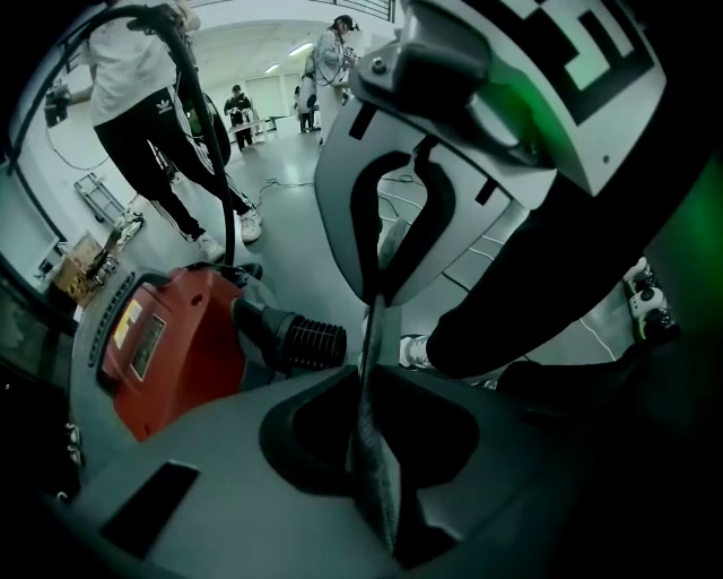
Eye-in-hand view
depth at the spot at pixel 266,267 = 71.7 cm
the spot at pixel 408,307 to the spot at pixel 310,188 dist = 110.6 cm
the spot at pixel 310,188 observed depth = 113.3 cm
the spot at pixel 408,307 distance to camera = 60.2 cm
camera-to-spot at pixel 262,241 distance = 81.6 cm
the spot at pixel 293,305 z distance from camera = 61.9 cm
